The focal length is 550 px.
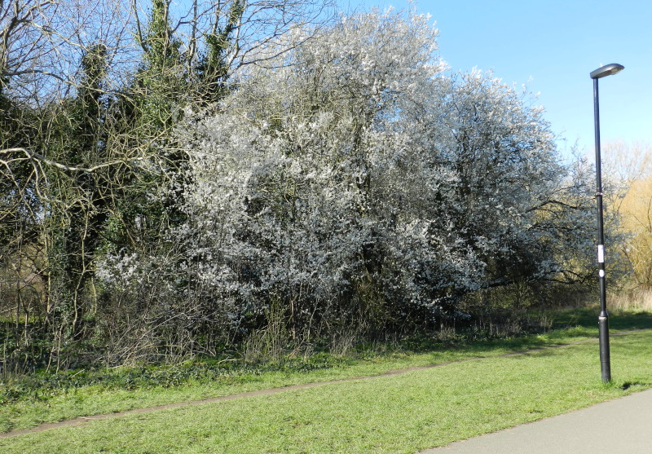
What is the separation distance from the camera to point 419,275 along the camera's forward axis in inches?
699

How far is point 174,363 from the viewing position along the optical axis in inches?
472

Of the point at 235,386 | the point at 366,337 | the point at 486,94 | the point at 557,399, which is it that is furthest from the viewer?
the point at 486,94

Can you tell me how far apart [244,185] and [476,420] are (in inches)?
336

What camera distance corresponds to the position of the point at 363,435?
22.0 feet

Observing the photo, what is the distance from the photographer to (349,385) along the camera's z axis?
34.8ft

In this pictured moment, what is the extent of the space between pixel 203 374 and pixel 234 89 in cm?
860

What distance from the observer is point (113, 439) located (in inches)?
264

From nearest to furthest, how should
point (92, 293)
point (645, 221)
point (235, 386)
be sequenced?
point (235, 386) → point (92, 293) → point (645, 221)

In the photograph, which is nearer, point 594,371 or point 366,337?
point 594,371

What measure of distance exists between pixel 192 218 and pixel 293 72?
6.35 meters

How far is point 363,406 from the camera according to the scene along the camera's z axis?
841 centimetres

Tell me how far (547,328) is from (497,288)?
2540 mm

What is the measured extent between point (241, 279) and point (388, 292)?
513cm

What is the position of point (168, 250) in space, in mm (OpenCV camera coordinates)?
(-4021, 603, 13898)

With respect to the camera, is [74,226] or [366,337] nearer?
[74,226]

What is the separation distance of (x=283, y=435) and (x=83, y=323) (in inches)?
333

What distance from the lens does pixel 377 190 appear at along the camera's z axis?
17.7m

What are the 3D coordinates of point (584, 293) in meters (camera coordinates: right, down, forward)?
(11.44, 2.92, 24.11)

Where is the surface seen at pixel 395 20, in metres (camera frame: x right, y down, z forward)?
(2.41, -7.13, 18.84)

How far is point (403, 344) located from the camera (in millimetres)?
16422

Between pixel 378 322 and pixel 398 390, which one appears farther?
pixel 378 322

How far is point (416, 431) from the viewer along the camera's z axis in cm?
678
